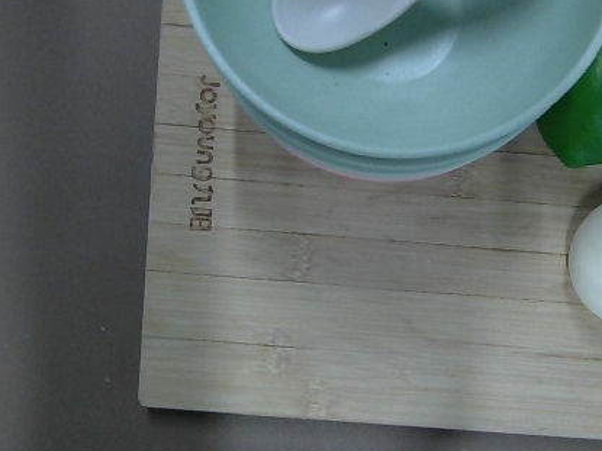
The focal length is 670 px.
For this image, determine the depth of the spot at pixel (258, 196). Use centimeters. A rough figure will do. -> approximately 31cm
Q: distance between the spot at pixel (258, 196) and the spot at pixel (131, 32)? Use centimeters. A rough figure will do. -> approximately 10cm
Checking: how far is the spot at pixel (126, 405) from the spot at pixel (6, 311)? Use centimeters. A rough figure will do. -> approximately 7cm
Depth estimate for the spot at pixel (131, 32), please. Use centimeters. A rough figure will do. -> approximately 33cm
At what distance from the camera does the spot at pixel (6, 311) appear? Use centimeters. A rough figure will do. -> approximately 33cm
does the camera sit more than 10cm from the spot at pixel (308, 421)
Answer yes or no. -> yes
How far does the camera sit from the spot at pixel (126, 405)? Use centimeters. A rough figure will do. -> approximately 33cm
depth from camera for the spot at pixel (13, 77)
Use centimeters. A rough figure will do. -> approximately 33cm
